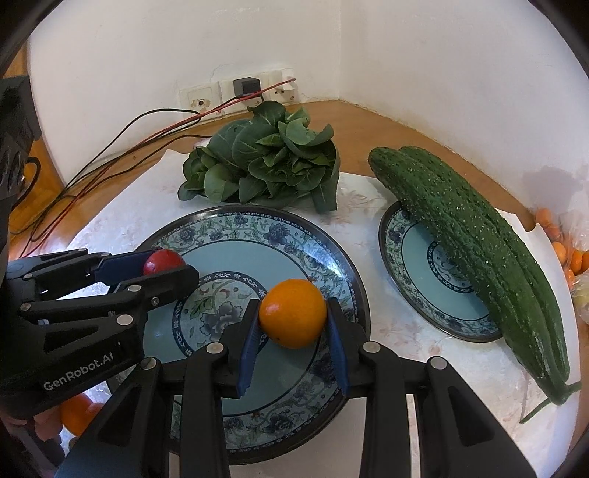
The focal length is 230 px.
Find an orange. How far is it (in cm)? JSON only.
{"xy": [293, 311], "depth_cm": 9.9}
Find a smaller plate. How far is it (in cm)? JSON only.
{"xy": [430, 281], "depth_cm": 14.5}
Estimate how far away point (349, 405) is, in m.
0.098
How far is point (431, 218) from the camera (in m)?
0.143
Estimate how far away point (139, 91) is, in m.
0.296
